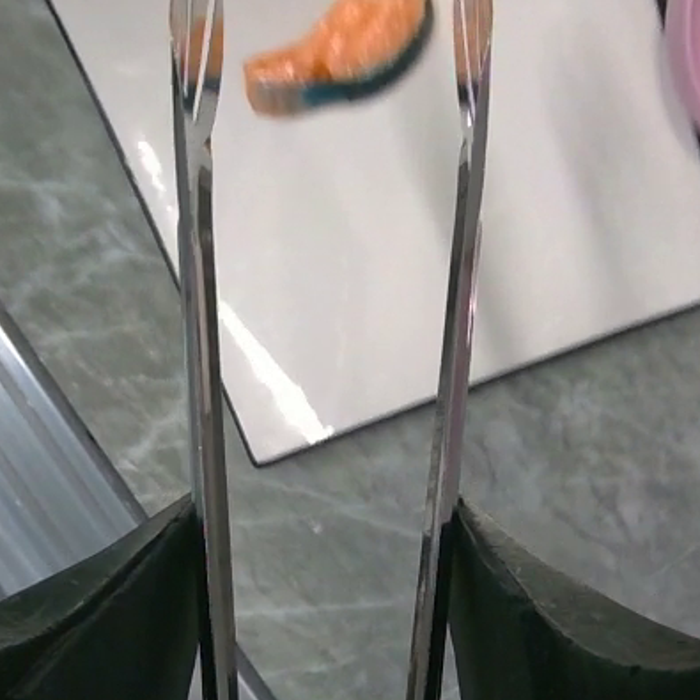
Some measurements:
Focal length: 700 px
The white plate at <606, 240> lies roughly 190 millimeters from the fingertips.
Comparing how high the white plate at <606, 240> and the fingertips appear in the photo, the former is higher.
